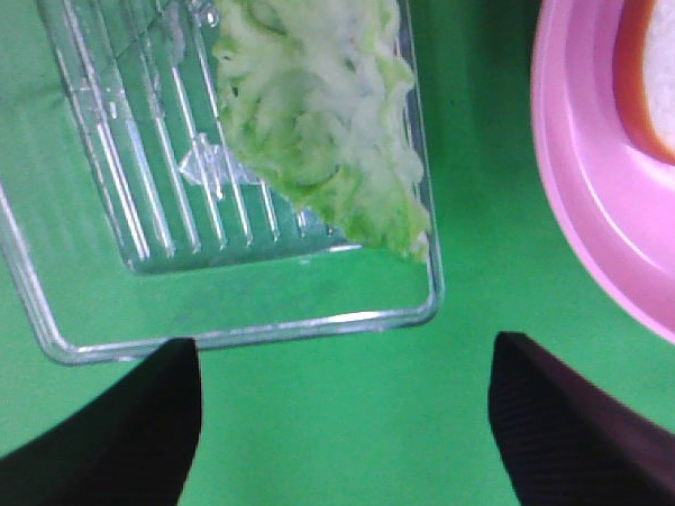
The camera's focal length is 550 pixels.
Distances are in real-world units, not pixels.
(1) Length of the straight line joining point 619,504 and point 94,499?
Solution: 6.7 centimeters
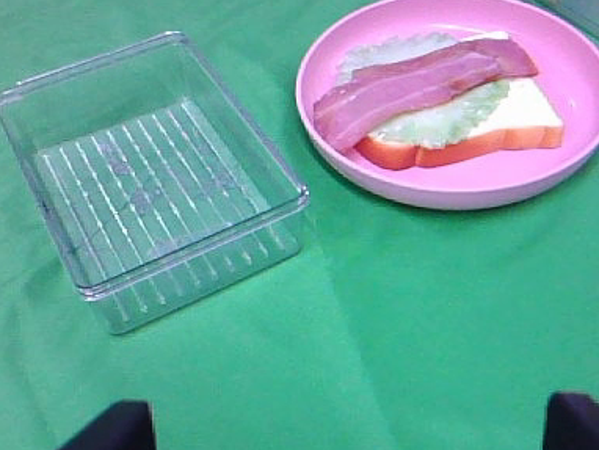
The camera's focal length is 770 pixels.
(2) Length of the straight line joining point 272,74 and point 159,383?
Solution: 26.6 centimeters
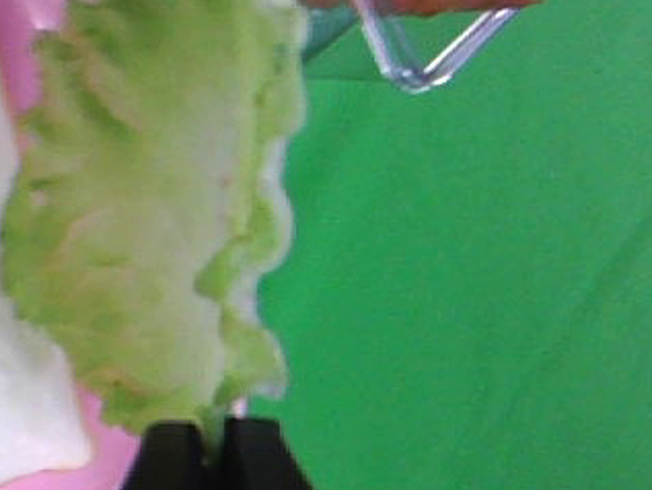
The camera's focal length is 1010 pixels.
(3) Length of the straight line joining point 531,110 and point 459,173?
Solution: 4.3 centimeters
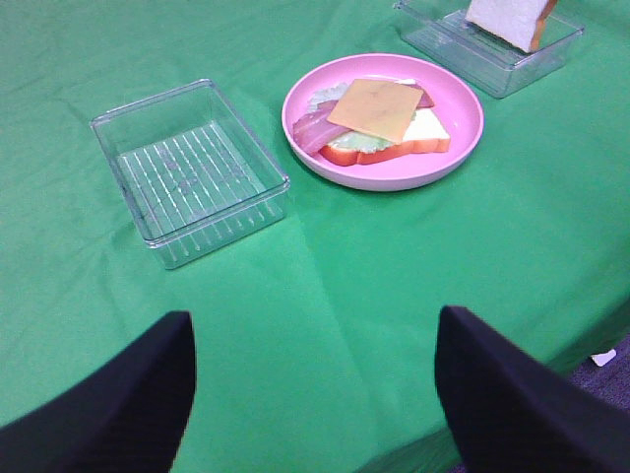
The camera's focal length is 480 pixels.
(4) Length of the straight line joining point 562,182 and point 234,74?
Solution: 40.1 centimeters
